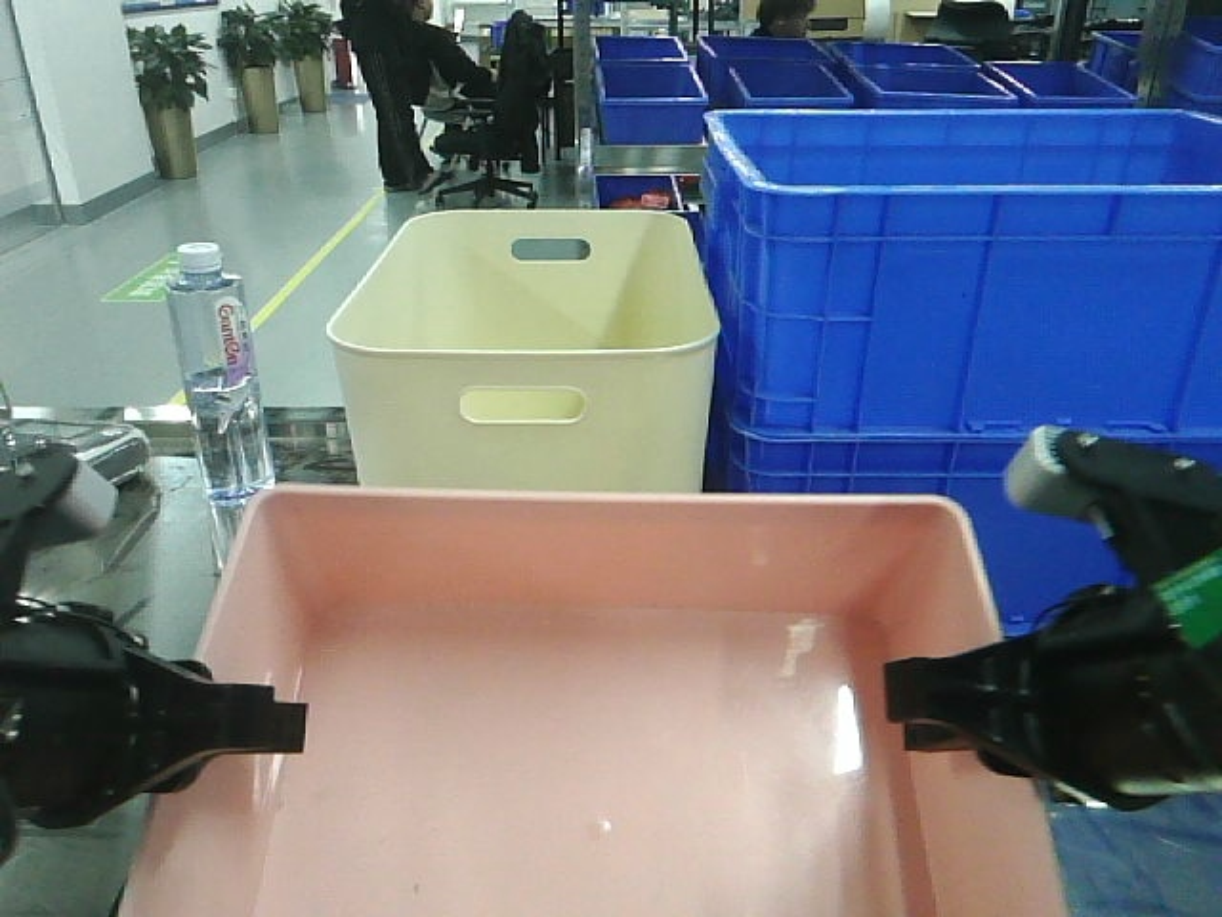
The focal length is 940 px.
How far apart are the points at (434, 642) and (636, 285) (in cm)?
50.9
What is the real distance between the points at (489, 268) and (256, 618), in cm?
55.1
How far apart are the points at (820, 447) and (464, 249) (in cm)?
43.2
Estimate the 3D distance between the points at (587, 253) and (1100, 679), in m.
0.672
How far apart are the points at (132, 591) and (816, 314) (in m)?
0.564
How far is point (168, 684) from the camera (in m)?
0.317
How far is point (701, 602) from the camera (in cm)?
49.1
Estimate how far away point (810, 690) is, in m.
0.474
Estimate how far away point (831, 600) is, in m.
0.485
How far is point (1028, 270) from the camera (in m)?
0.573
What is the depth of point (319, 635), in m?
0.485
